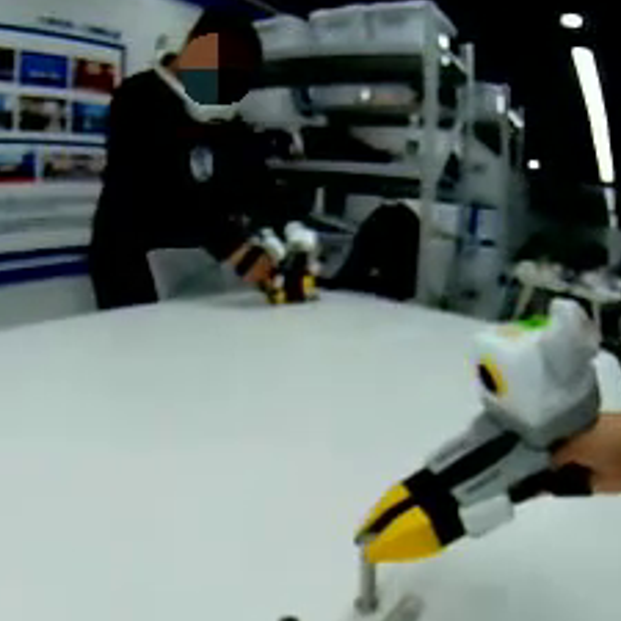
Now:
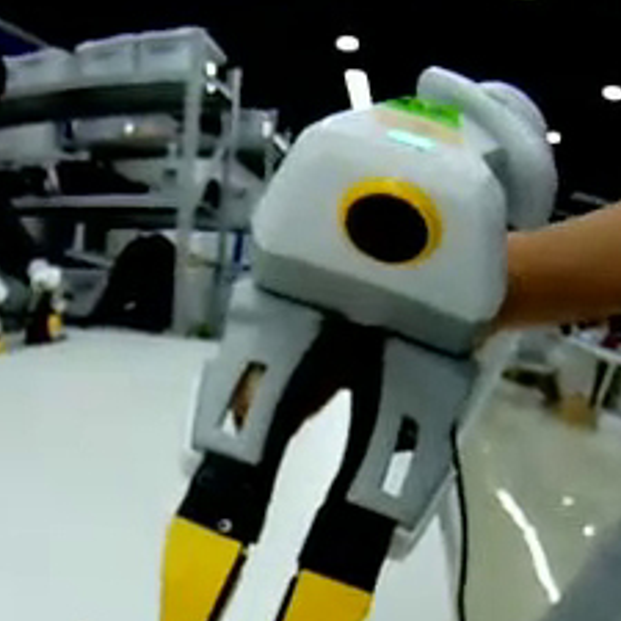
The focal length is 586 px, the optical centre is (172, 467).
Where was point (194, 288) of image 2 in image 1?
[436, 260]
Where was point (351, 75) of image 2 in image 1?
[578, 52]
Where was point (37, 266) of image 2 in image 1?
[293, 227]
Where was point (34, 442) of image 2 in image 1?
[302, 392]
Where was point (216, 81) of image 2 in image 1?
[450, 54]
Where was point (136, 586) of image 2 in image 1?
hidden
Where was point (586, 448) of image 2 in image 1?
out of view
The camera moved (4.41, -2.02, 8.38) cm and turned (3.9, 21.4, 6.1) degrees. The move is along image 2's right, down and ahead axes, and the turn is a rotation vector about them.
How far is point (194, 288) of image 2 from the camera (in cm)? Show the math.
In image 1: (436, 260)
Lens distortion: too large to triangulate
Depth ≈ 217.2 cm
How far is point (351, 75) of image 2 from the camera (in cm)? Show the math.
In image 1: (578, 52)
Lens distortion: too large to triangulate
Depth ≈ 358.1 cm
